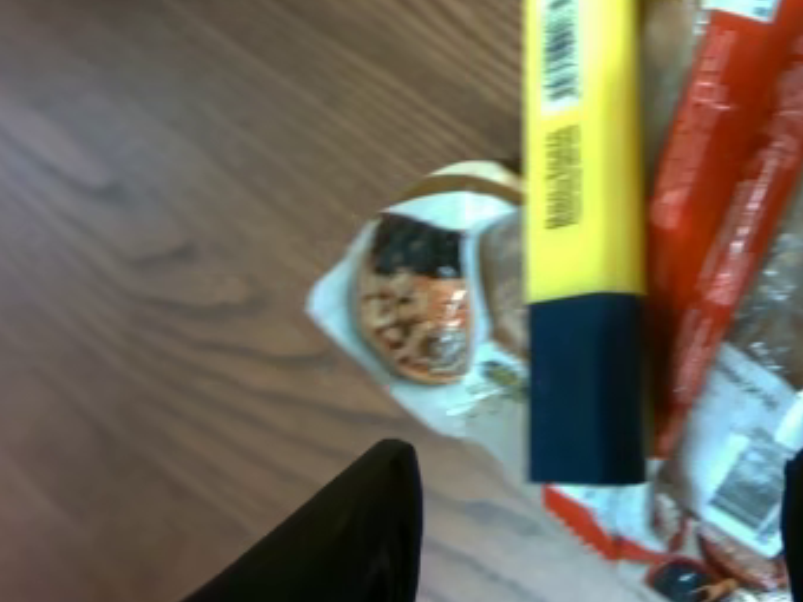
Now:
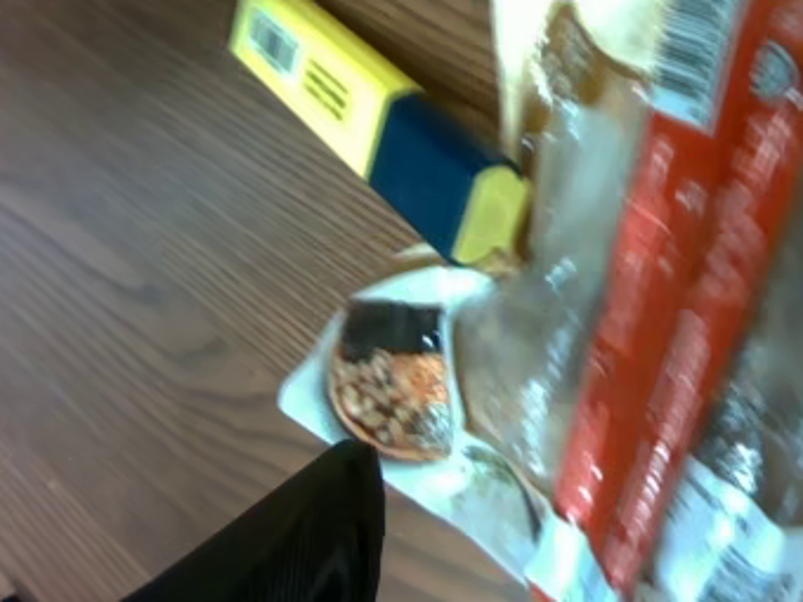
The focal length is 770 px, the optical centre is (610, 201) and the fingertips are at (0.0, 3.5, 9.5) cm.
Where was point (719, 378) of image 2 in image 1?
[766, 251]
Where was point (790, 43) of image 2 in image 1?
out of view
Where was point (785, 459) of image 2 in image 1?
out of view
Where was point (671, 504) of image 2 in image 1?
[700, 395]
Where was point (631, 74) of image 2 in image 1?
out of view
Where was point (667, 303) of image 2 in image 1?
[724, 177]
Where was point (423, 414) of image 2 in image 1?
[437, 339]
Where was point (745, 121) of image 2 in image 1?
out of view
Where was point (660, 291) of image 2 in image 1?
[717, 167]
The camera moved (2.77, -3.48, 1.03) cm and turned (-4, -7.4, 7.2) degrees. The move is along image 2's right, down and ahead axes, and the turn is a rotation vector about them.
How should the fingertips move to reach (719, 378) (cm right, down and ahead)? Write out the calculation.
Same point in image 1: (766, 251)
Lens distortion: small
Without the rotation = (766, 251) rotated by (4, 7.4, -7.2) degrees = (874, 171)
Shift in y = 171 - 378 = -207 px
Pixels from centre = 171 - 201 = -30 px
Depth = (focal length · move down - pixels from centre · move ahead) / shift = (770 · (-3.48) - (-30) · 1.03) / (-207) = (-2679.6 - (-30.9)) / (-207) = -2648.7 / (-207) = 12.8 cm
Right of the camera = (x - centre x) · depth / focal length = (719 - 610) · 12.8 / 770 = 1.8 cm
Down from the camera = (y - centre y) · depth / focal length = (378 - 201) · 12.8 / 770 = 2.9 cm
From the fingertips = (right, down, depth) - fingertips = (1.8, 2.9, 12.8) - (0.0, 3.5, 9.5) = (1.8, -0.6, 3.3) cm
If I closed now, would that point be between the fingertips? no
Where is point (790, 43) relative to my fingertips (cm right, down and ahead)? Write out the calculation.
Same point in image 1: out of view, so can't triangulate
Estimated depth ≈ 10.9 cm
Right of the camera = (x - centre x) · depth / focal length = (790 - 610) · 10.9 / 770 = 2.5 cm
Down from the camera = (y - centre y) · depth / focal length = (43 - 201) · 10.9 / 770 = -2.2 cm
From the fingertips = (right, down, depth) - fingertips = (2.5, -2.2, 10.9) - (0.0, 3.5, 9.5) = (2.5, -5.7, 1.4) cm
If I closed now, would that point be between the fingertips? no
